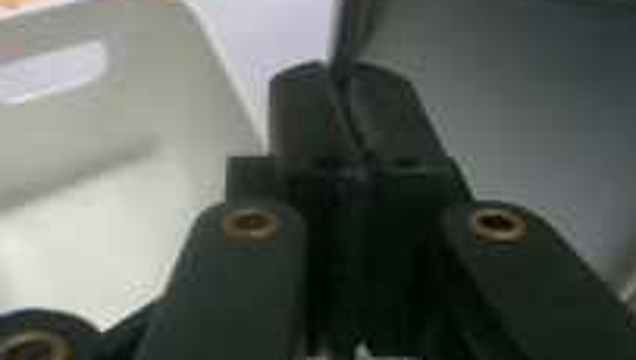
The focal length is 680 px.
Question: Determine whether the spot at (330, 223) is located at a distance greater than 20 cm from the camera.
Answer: No.

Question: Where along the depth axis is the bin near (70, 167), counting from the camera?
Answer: It's about 28.1 cm away.

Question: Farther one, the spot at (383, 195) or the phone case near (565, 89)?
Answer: I think the phone case near (565, 89).

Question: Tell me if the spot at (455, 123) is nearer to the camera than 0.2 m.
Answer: Yes.

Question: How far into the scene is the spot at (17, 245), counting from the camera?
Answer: Roughly 26.7 cm.

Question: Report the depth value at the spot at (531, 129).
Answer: It's roughly 14.7 cm from the lens.

